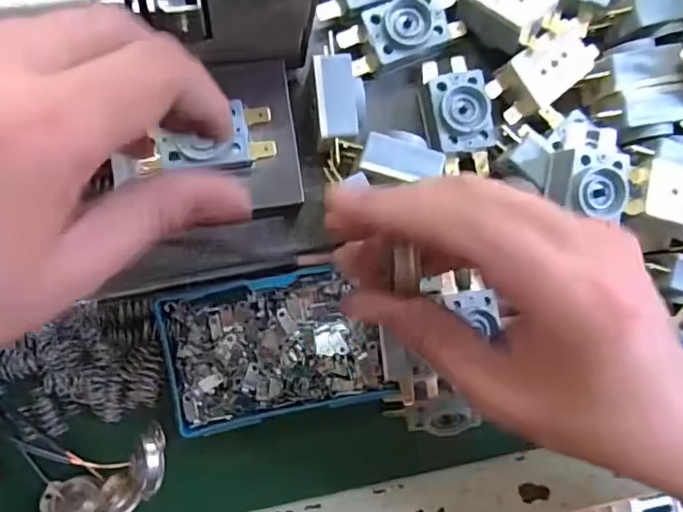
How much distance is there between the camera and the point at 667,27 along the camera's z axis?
28.5 cm

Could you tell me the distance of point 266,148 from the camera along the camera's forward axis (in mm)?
249

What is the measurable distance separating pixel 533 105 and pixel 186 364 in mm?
208

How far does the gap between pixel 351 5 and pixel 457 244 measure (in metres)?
0.162

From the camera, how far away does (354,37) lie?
281 millimetres

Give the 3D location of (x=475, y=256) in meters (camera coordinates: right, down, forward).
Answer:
(0.036, 0.000, 0.159)

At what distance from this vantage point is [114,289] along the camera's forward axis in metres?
0.266

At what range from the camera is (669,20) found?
11.11 inches

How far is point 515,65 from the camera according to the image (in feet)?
0.890

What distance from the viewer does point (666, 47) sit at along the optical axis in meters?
0.282

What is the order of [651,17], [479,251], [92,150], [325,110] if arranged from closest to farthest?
1. [92,150]
2. [479,251]
3. [325,110]
4. [651,17]

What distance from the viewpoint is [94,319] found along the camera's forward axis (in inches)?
10.36

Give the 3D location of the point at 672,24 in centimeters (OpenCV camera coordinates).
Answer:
(15.4, -10.8, 28.4)

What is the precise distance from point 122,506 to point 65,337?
0.279 feet

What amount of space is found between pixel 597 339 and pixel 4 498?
28.4 cm

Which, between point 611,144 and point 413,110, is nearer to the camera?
point 611,144

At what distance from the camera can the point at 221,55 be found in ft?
0.794

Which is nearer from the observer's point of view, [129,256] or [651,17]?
[129,256]

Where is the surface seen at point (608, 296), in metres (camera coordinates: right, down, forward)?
(0.072, 0.011, 0.159)

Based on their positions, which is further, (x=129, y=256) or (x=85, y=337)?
(x=85, y=337)

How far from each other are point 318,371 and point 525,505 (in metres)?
0.140

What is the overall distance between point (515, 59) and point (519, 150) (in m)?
0.043

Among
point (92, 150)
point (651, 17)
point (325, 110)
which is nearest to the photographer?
point (92, 150)
